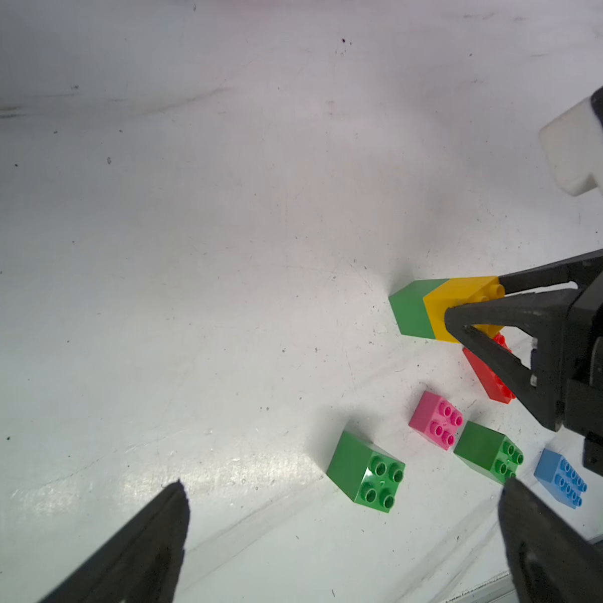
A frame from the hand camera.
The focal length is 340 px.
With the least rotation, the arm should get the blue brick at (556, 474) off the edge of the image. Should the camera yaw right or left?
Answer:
Left
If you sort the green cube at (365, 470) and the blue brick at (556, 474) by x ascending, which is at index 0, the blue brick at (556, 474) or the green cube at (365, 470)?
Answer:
The green cube
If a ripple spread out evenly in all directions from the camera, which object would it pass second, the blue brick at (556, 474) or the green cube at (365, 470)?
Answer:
The blue brick
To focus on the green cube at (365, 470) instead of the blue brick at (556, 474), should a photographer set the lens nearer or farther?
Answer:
Nearer
